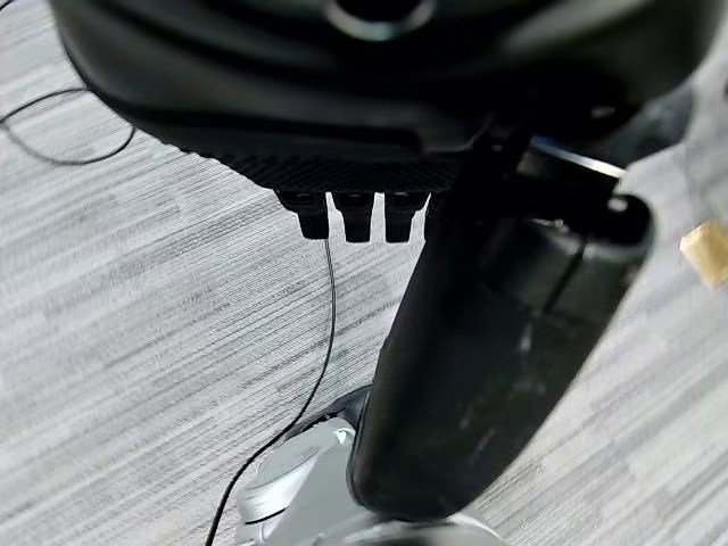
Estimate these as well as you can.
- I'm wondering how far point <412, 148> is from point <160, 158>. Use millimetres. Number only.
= 804
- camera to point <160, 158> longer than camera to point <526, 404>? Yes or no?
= yes
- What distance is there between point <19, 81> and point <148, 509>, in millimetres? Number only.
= 887
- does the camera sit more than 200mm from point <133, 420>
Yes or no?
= yes
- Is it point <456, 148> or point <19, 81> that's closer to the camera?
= point <456, 148>
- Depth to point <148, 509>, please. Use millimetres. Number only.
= 553
